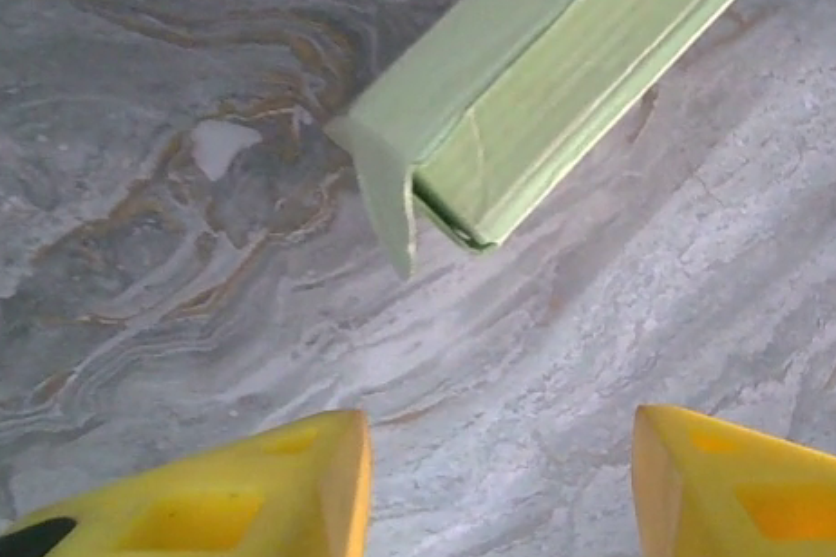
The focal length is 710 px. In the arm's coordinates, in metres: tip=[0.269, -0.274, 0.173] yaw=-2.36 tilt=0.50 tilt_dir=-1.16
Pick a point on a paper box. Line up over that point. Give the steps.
Paper box: pixel (625, 17)
Going straight down, the gripper lands at: (411, 290)
Gap right in the image ≈ 0.035 m
Gap up in the image ≈ 0.069 m
Image right, in the arm's axes = (cos(yaw), sin(yaw)) = (cos(-2.36), sin(-2.36)) = (-0.710, -0.704)
Image up, in the arm's axes = (-sin(yaw), cos(yaw)) = (0.704, -0.710)
Move = gap right × image right + gap up × image up = 0.035 × (-0.710, -0.704) + 0.069 × (0.704, -0.710) = (0.024, -0.074) m
New position = tip + move = (0.269, -0.274) + (0.024, -0.074) = (0.293, -0.348) m
Distance to move = √(0.024² + (-0.074)²) = 0.078 m
Already lined up (within 0.02 m)? 0.078 ≥ 0.02, so no
